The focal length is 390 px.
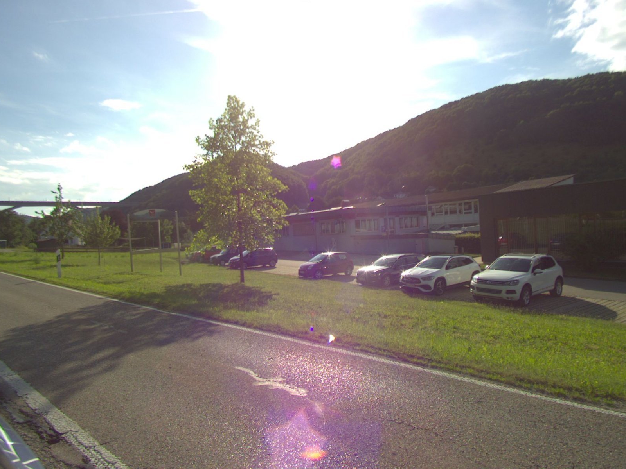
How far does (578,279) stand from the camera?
20.5 metres

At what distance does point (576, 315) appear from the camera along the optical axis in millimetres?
12213

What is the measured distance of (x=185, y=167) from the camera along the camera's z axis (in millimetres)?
15277

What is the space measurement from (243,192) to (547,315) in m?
12.4

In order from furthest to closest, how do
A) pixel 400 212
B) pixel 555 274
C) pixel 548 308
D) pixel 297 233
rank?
pixel 297 233, pixel 400 212, pixel 555 274, pixel 548 308

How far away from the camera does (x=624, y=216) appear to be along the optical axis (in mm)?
29561

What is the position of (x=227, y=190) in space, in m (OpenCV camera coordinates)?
(-3.99, -1.99, 18.06)

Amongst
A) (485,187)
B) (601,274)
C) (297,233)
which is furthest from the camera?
(485,187)

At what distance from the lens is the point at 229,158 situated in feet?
52.7

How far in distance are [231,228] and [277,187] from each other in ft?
9.06

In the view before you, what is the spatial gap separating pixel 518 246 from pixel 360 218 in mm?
19937

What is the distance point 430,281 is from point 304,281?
793cm

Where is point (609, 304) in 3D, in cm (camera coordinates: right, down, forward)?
(1061, 243, 1413)

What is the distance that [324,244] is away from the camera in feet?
156

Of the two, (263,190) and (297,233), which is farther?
(297,233)

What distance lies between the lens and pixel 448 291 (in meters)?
17.8

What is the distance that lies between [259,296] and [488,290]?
8374 millimetres

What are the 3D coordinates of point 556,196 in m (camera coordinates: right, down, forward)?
(15.16, -2.32, 24.51)

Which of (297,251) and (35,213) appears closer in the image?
(35,213)

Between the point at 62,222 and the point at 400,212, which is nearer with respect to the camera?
the point at 62,222

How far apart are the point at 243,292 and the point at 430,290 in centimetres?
816

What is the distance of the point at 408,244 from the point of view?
1516 inches

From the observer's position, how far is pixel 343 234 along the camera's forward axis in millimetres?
44759
